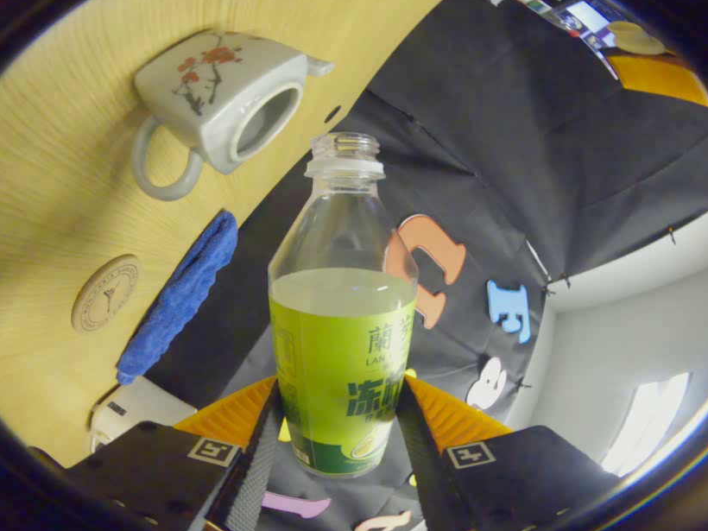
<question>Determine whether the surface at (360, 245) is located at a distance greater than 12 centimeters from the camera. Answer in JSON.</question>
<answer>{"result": false}</answer>
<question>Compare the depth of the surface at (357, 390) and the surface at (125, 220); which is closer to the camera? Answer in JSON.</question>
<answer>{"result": "surface at (357, 390)"}</answer>
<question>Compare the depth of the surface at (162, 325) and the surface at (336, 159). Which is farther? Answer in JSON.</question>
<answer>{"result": "surface at (162, 325)"}</answer>
